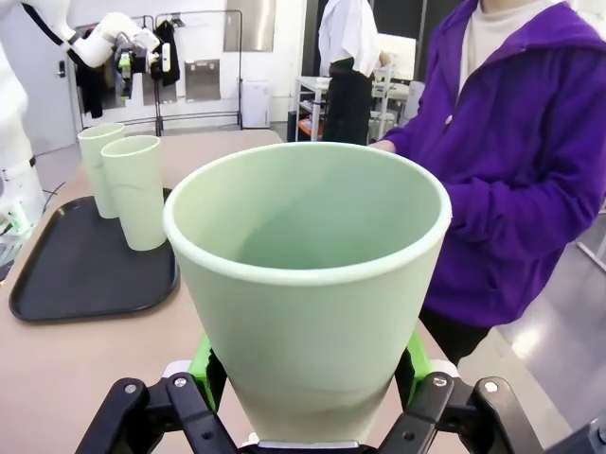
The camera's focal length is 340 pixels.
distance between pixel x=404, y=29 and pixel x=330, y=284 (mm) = 4830
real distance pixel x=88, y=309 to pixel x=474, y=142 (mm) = 609
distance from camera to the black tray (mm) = 420
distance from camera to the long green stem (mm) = not found
